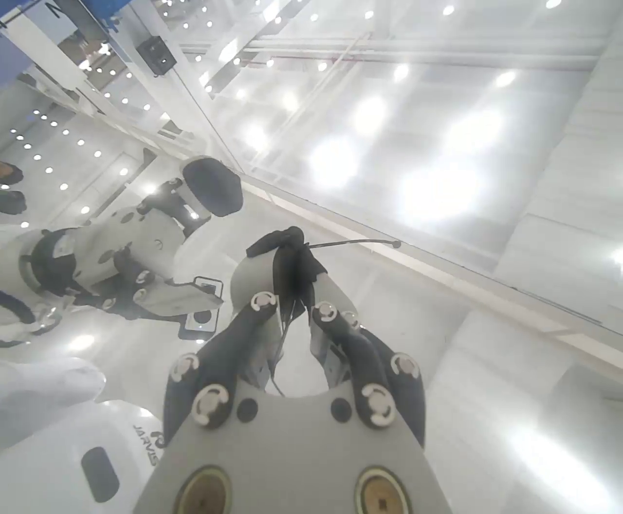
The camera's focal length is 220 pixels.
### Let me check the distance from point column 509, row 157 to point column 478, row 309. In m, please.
2.272

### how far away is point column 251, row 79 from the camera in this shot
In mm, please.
5556

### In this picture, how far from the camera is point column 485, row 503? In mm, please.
2862

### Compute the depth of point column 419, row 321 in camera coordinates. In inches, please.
136.9

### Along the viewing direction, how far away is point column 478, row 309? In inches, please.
126.8

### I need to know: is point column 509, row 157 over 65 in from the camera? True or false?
True.

